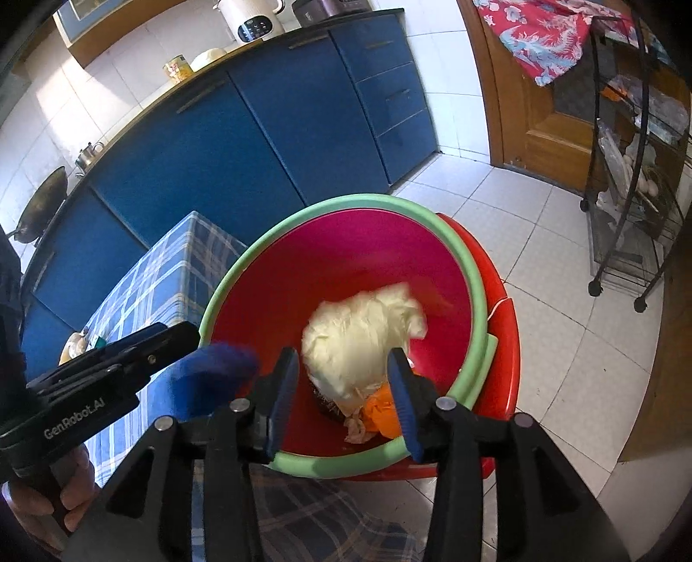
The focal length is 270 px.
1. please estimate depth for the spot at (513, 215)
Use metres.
0.81 metres from the camera.
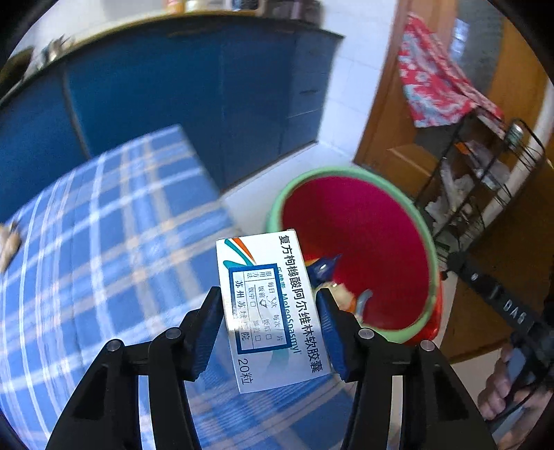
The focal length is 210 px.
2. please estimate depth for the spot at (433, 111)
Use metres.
0.60 metres from the camera.
